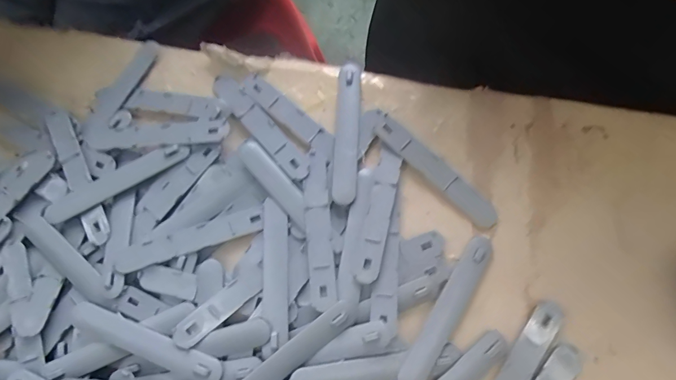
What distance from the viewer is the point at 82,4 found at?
0.426 meters

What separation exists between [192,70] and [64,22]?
327 millimetres

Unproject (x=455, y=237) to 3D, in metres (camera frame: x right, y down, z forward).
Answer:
(0.071, 0.029, 0.231)

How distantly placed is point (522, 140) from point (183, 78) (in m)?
0.227

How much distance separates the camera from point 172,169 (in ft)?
0.796

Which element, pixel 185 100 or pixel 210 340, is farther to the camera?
pixel 185 100

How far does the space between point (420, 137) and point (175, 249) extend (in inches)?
6.48

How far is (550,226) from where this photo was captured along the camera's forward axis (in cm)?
22.8

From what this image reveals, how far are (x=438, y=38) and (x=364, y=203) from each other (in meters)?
0.219

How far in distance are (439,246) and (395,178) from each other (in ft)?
0.158

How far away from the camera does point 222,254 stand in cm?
24.0

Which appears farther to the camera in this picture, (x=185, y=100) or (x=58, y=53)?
(x=58, y=53)

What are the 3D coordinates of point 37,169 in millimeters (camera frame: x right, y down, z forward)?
(-190, -13, 243)

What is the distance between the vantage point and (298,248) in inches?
9.17

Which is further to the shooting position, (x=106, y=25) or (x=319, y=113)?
(x=106, y=25)

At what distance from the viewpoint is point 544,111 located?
9.53 inches

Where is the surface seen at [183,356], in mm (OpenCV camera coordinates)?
(-86, 93, 214)

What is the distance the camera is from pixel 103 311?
0.225 m

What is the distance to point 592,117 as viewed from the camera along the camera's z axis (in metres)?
0.241

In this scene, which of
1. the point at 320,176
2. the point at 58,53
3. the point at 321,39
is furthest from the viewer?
the point at 321,39

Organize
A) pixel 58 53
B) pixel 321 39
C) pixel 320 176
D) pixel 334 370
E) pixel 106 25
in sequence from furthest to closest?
pixel 321 39
pixel 106 25
pixel 58 53
pixel 320 176
pixel 334 370

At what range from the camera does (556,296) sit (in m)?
0.219
